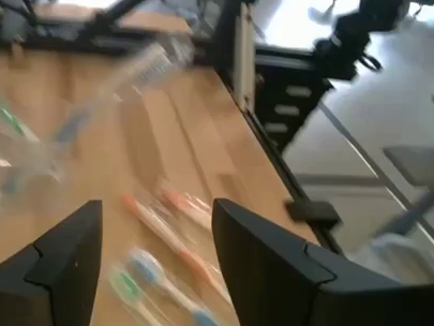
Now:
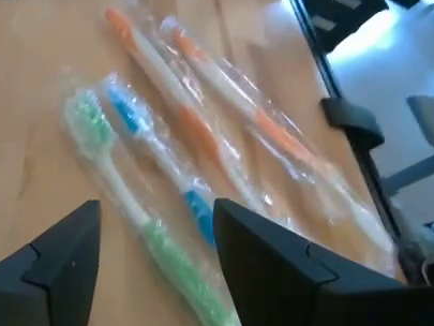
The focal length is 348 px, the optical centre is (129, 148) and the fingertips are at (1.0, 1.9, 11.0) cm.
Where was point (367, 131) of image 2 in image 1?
[325, 219]
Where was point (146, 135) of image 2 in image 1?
[160, 281]
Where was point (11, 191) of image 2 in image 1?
out of view
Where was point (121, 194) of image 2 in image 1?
out of view
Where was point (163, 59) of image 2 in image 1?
[161, 219]
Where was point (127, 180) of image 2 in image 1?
[156, 317]
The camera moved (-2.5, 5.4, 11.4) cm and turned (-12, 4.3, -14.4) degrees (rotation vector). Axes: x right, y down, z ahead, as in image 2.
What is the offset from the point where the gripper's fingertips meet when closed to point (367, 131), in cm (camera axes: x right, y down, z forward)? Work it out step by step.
In image 1: (325, 219)
Lens distortion: small
Without the rotation = (325, 219) rotated by (12, -4.3, 14.4) degrees = (273, 185)
Parallax in x = 273 − 367 = -94 px
Pixels from centre = 273 − 129 = 144 px
Depth = (focal length × move right − pixels from centre × move ahead) / parallax = (348 × (-2.5) − 144 × 11.4) / (-94) = (-870 − 1641.6) / (-94) = -2511.6 / (-94) = 26.7 cm
Right of the camera = (x − centre x) × depth / focal length = (367 − 129) × 26.7 / 348 = 18.3 cm
Down from the camera = (y − centre y) × depth / focal length = (131 − 148) × 26.7 / 348 = -1.3 cm
From the fingertips = (right, down, depth) − fingertips = (18.3, -1.3, 26.7) − (1.0, 1.9, 11.0) = (17.3, -3.2, 15.7) cm
Between the fingers? no
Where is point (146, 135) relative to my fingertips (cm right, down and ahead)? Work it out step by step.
In image 1: (160, 281)
Lens distortion: small
Without the rotation = (160, 281) rotated by (12, -4.3, 14.4) degrees = (110, 203)
Parallax in y = 203 − 135 = 68 px
Pixels from centre = 203 − 148 = 55 px
Depth = (focal length × move down − pixels from centre × move ahead) / parallax = (348 × 5.4 − 55 × 11.4) / 68 = (1879.2 − 627) / 68 = 1252.2 / 68 = 18.4 cm
Right of the camera = (x − centre x) × depth / focal length = (146 − 129) × 18.4 / 348 = 0.9 cm
Down from the camera = (y − centre y) × depth / focal length = (135 − 148) × 18.4 / 348 = -0.7 cm
From the fingertips = (right, down, depth) − fingertips = (0.9, -0.7, 18.4) − (1.0, 1.9, 11.0) = (-0.1, -2.6, 7.4) cm
Between the fingers? no
